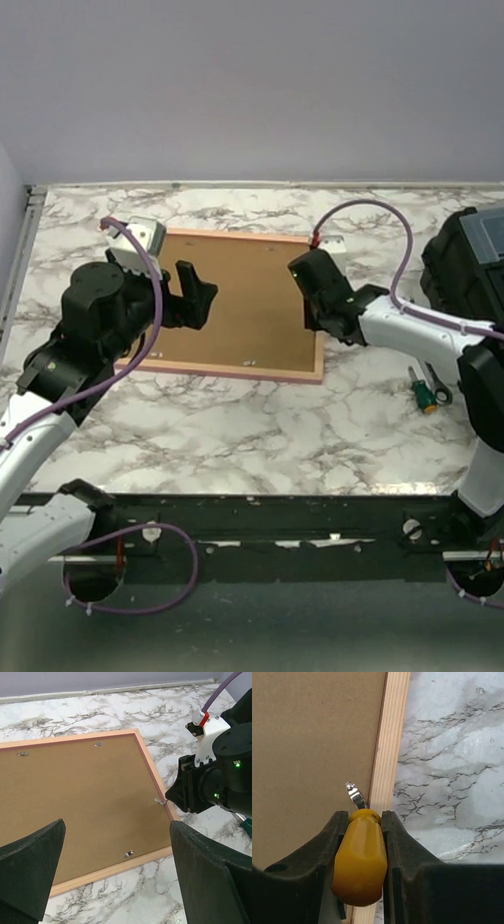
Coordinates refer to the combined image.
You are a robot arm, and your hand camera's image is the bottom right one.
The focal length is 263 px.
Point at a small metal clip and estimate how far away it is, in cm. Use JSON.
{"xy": [354, 793], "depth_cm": 19.8}
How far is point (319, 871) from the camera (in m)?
0.067
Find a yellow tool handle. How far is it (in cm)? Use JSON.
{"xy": [360, 855], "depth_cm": 8.4}
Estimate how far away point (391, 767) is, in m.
0.193
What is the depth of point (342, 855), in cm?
8.4
